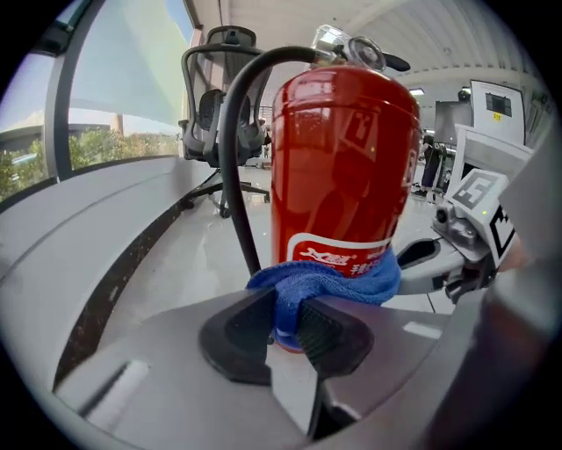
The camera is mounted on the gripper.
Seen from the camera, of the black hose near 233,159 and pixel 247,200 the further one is pixel 247,200.
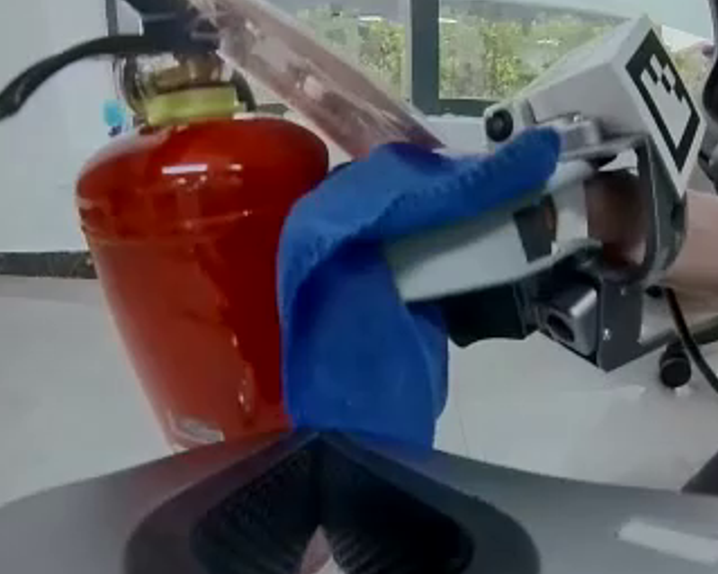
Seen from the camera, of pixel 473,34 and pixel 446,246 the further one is pixel 473,34.
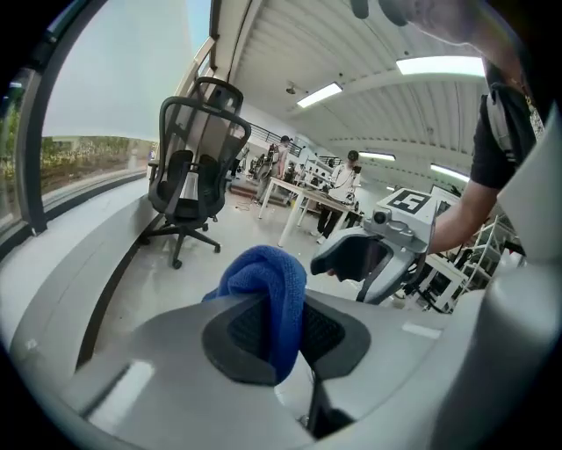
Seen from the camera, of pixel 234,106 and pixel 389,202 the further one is pixel 234,106.
